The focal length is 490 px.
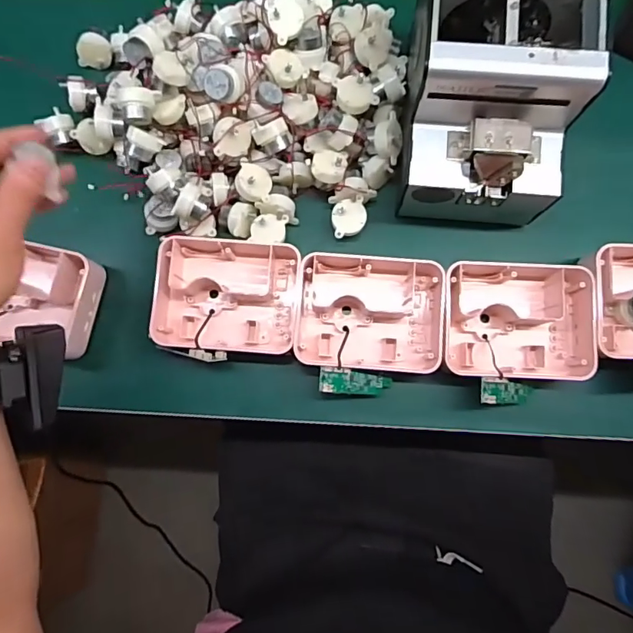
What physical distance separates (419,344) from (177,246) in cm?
23.9

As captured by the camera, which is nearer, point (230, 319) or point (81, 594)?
point (230, 319)

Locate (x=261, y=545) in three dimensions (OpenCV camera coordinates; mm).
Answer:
(-62, 256, 546)

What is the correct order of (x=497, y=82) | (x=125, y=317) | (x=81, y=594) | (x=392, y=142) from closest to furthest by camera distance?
(x=497, y=82) → (x=392, y=142) → (x=125, y=317) → (x=81, y=594)

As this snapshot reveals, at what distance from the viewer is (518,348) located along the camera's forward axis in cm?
44.4

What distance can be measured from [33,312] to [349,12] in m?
0.412

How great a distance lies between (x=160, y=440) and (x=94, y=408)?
63.7 cm

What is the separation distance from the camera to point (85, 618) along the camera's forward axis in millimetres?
851

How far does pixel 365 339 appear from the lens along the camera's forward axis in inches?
17.81

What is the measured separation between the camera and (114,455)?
102.9cm

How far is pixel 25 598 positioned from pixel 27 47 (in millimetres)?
556

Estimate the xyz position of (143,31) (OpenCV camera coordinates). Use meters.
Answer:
(-0.154, -0.253, 0.433)

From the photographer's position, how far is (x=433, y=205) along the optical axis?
444 mm

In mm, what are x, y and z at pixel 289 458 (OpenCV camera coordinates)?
(-32, 169, 581)

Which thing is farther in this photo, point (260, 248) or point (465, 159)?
point (260, 248)

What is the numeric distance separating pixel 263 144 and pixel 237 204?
5.9 cm

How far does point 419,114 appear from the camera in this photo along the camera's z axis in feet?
1.298

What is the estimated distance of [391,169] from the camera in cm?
45.0

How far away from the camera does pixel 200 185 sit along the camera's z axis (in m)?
0.447

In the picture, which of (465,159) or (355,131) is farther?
(355,131)

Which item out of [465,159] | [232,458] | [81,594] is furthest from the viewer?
[81,594]

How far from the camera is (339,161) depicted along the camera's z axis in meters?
0.436

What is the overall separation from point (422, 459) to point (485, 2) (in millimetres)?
448
